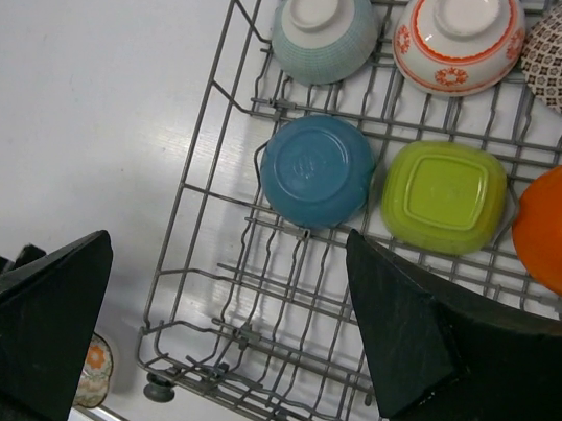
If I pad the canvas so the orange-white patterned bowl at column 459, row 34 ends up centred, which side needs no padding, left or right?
left
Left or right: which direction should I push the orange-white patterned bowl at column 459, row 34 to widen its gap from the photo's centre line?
right
